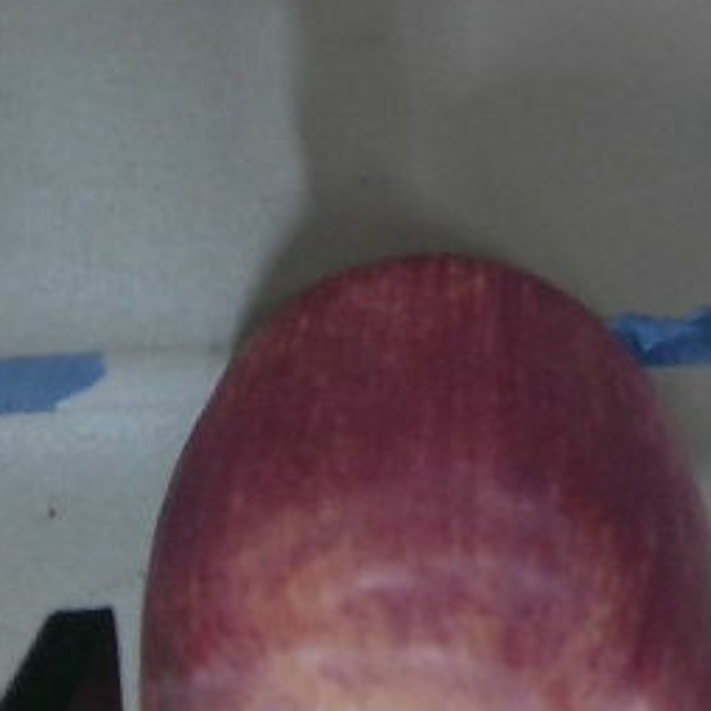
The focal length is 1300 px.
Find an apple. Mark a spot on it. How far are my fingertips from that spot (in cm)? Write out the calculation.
Where the fingertips would meet: pixel (508, 634), depth ~ 16.0 cm
Apple: pixel (435, 617), depth ~ 13.6 cm
Ahead = object depth - fingertip depth = 13.6 - 16.0 = -2.4 cm
Right of the fingertips ~ -1.0 cm
Down from the fingertips ~ -1.1 cm
Distance = sqrt(ahead**2 + right**2 + down**2) = sqrt((-2.4)**2 + (-1.0)**2 + (-1.1)**2) = 2.8 cm
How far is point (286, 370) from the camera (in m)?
0.160
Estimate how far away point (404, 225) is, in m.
0.185
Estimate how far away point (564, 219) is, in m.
0.184
